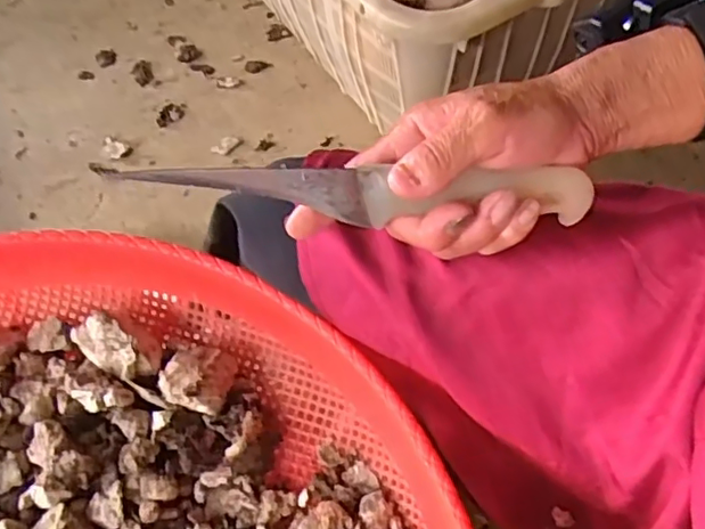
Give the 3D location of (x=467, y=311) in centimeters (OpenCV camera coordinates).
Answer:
(6.0, 2.4, 32.7)

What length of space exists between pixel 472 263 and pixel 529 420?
0.094 meters

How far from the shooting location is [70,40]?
1.025 metres

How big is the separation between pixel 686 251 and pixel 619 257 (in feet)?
0.123

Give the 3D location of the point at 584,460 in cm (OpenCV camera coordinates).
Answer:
(12.7, 10.7, 34.2)

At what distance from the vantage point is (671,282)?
318 mm

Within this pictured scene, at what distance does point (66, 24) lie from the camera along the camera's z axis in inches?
41.57

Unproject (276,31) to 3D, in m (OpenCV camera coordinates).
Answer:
(-0.118, -0.364, 1.004)

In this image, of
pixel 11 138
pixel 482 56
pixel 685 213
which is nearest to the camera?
pixel 685 213

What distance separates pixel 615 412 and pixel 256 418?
20.9cm

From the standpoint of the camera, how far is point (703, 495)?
0.992ft

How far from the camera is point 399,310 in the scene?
12.98 inches

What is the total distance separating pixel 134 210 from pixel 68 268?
1.431ft

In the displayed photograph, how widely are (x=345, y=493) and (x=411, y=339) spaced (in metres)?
0.106

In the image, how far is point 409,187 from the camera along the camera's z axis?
282 mm

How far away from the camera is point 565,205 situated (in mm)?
309

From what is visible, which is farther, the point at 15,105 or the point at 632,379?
the point at 15,105

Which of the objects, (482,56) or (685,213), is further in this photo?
(482,56)

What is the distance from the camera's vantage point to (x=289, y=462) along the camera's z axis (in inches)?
15.53

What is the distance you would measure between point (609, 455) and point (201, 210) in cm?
64.6

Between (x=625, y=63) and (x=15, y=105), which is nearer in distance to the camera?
(x=625, y=63)

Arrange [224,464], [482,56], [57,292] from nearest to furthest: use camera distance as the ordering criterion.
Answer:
[224,464] → [57,292] → [482,56]

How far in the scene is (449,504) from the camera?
0.315m
